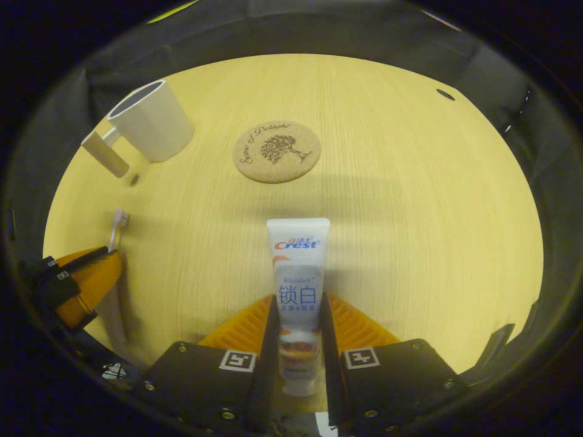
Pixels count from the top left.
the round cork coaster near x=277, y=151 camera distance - 19.7 centimeters
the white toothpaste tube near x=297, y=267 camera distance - 12.5 centimeters
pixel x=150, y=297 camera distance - 14.9 centimeters
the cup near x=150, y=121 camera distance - 14.3 centimeters
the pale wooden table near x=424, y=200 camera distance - 17.3 centimeters
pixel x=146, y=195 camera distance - 19.2 centimeters
